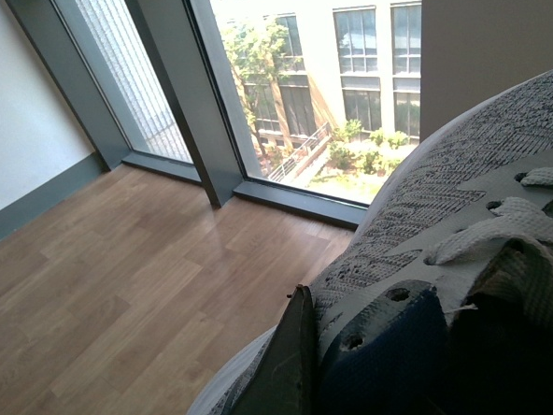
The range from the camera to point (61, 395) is 0.97m.
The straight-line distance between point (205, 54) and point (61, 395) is 1.13m.
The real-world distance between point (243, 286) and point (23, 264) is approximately 1.02m.
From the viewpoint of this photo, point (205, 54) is 1.30m away.
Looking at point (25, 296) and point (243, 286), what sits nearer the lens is point (243, 286).
